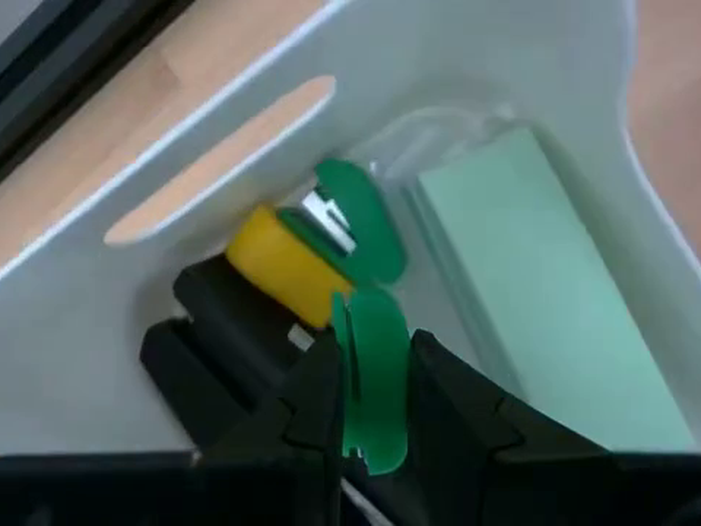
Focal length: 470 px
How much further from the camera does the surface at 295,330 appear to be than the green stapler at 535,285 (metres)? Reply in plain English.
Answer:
That's about 0.022 metres.
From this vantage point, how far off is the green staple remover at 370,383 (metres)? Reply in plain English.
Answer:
It's about 0.094 metres away.
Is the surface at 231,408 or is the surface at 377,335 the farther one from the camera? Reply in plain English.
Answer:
The surface at 231,408 lies farther out.
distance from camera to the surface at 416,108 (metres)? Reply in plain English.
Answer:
It's 0.133 metres away.
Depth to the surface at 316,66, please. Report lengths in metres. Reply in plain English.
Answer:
Around 0.081 metres.
